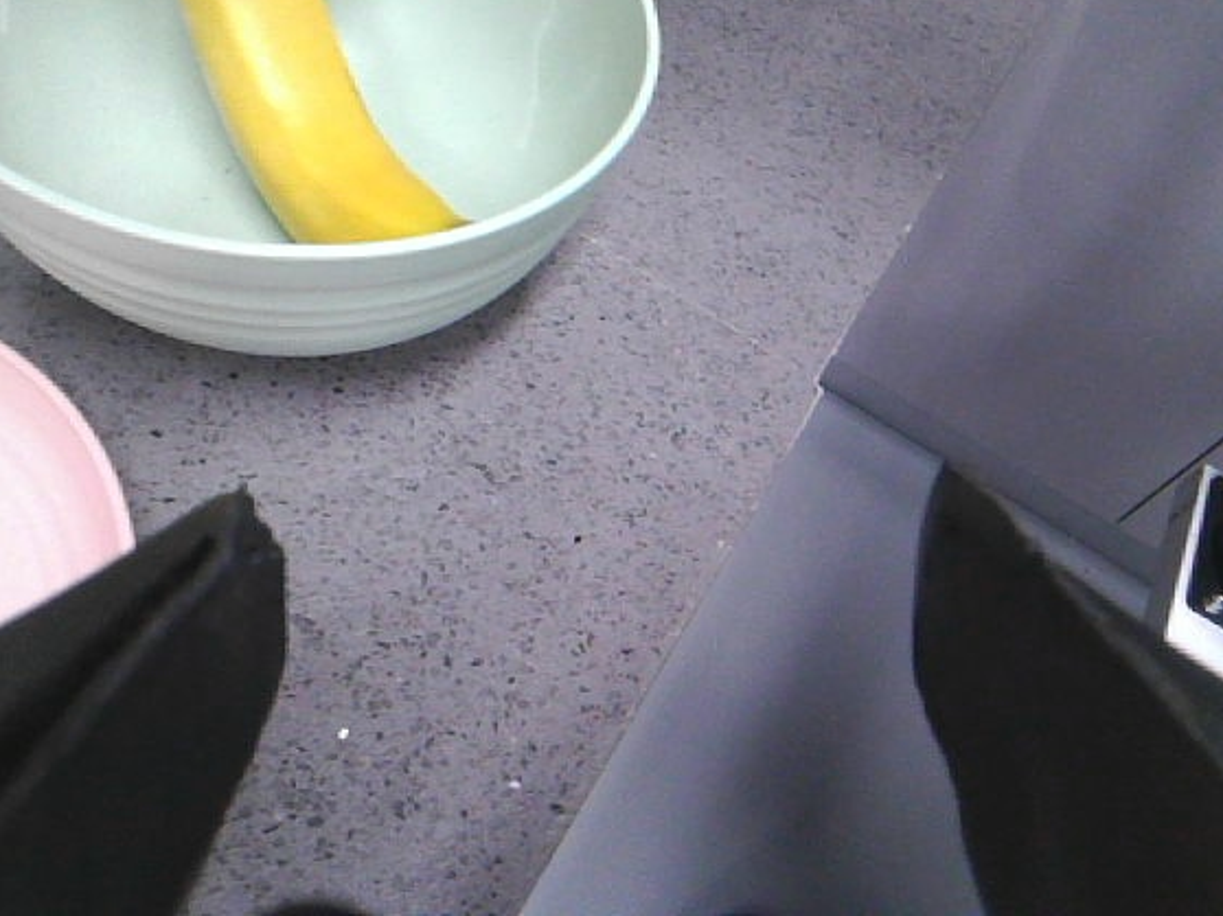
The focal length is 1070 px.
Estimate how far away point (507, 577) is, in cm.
29.7
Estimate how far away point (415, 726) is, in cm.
26.8
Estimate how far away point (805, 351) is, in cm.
37.1
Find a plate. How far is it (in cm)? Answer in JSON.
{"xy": [27, 509], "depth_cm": 26.4}
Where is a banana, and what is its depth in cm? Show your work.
Location: (310, 143)
Edge pixels: (211, 90), (333, 29)
Span in pixels = sqrt((333 - 211)^2 + (90 - 29)^2) = 136 px
Physical span ≈ 4.0 cm
Distance = focal length * physical span / span in pixels = 1070 * 4.0 / 136 = 31.5 cm
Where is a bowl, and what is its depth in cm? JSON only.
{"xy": [489, 1], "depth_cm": 35.8}
